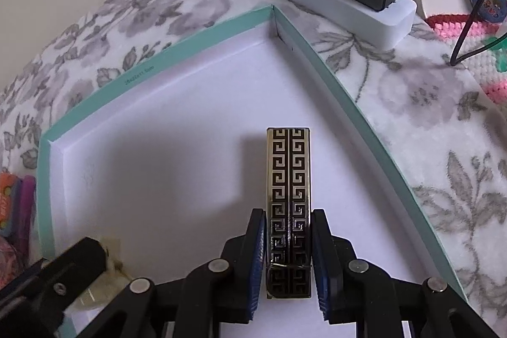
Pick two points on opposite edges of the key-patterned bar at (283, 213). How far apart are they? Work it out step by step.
Physical size ≈ 1.9 cm
Edges: (267, 213), (310, 213)
Size in pixels = 310 - 267 = 43 px
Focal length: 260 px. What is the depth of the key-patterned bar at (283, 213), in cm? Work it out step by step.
Distance = focal length * physical size / size in pixels = 260 * 1.9 / 43 = 11.5 cm
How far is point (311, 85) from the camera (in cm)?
17.1
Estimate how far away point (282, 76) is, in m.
0.18
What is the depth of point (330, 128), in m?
0.16
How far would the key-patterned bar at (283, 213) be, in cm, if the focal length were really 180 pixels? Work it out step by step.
Distance = focal length * physical size / size in pixels = 180 * 1.9 / 43 = 8.0 cm
